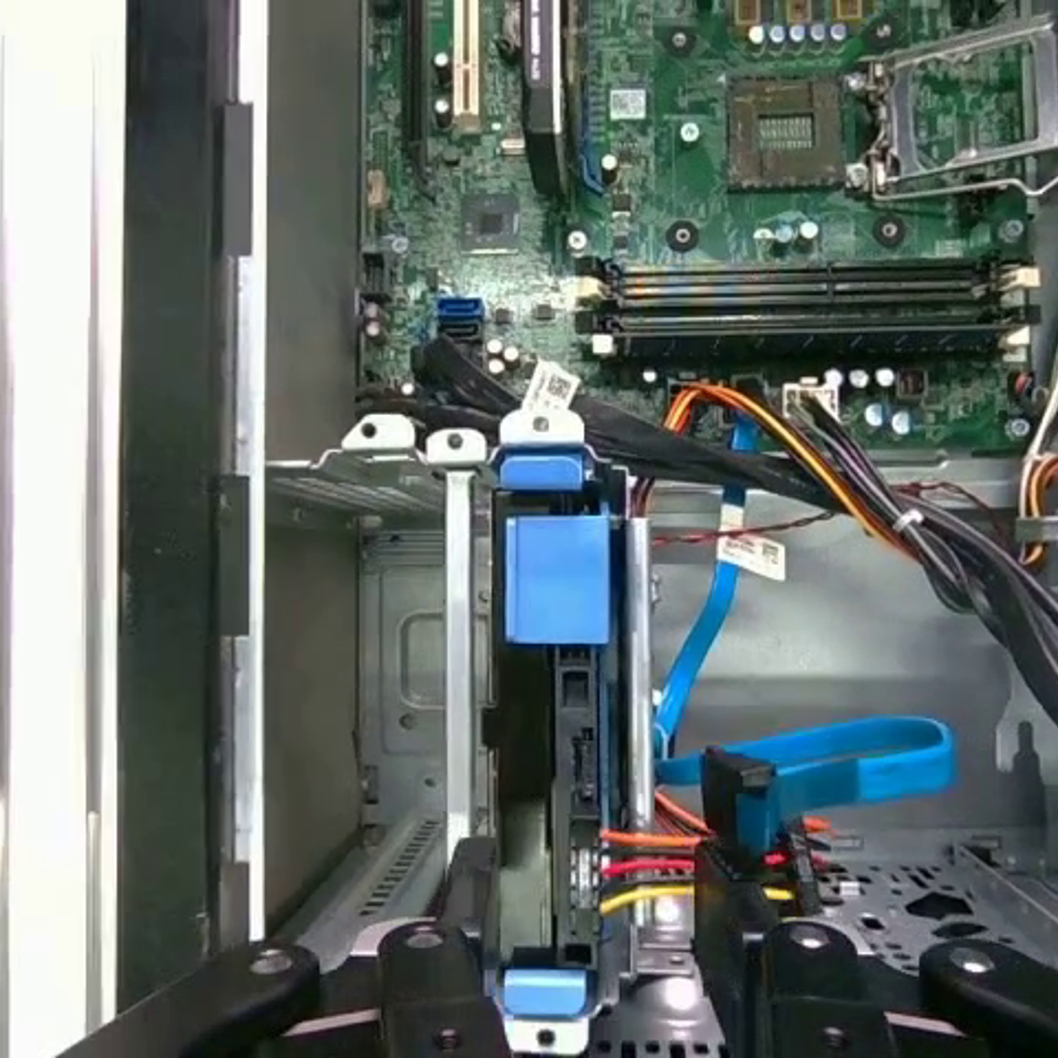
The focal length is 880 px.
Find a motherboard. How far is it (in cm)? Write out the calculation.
Pixel: (620, 192)
Opposite edges: (364, 227), (1028, 227)
Span in the image = 1028 − 364 = 664 px
Real span ≈ 24.5 cm
Depth = focal length × real span / span in the image = 880 × 24.5 / 664 = 32.5 cm
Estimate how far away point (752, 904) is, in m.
0.125
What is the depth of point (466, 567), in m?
0.186
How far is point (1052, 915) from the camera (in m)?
0.271
